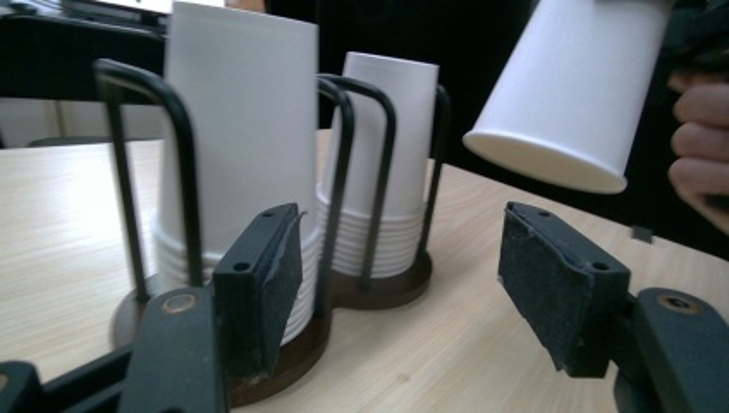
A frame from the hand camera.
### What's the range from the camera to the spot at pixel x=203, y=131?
~13 centimetres.

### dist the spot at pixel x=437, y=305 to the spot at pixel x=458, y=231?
~13 centimetres.

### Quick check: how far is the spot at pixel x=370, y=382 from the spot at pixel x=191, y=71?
~16 centimetres.

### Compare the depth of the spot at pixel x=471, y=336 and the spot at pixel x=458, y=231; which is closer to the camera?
The spot at pixel x=471, y=336.

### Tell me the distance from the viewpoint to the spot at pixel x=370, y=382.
~18 centimetres.

